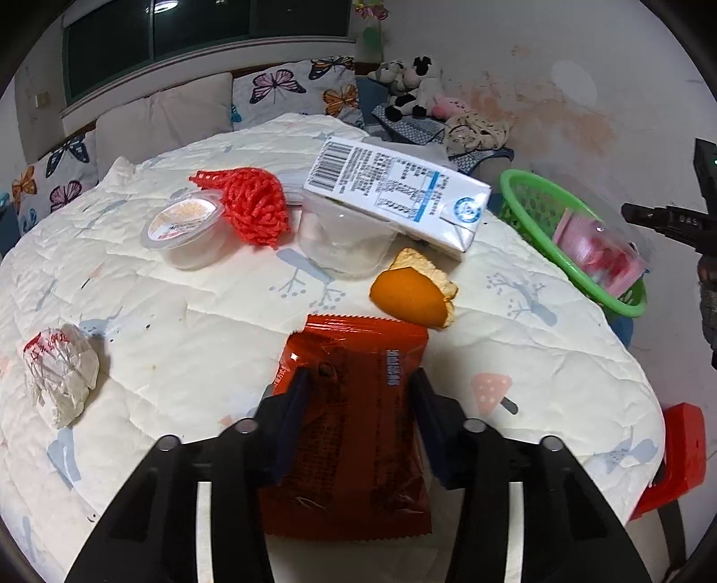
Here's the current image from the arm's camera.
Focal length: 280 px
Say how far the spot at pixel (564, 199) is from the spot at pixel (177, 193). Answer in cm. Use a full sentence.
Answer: The segment joining the spot at pixel (564, 199) and the spot at pixel (177, 193) has a length of 55.7 cm.
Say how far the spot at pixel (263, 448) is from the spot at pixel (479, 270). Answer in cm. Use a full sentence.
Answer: The segment joining the spot at pixel (263, 448) and the spot at pixel (479, 270) has a length of 17.6 cm.
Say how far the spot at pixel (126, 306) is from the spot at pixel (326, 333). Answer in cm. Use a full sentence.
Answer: The segment joining the spot at pixel (126, 306) and the spot at pixel (326, 333) has a length of 15.2 cm.
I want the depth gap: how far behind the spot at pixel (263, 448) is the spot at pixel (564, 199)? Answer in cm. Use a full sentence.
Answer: The spot at pixel (564, 199) is farther from the camera than the spot at pixel (263, 448) by 27.2 cm.
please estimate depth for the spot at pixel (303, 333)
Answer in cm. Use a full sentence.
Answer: The spot at pixel (303, 333) lies at roughly 11.9 cm from the camera.
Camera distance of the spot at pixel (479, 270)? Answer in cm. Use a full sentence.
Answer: The z-distance from the camera to the spot at pixel (479, 270) is 18.5 cm.
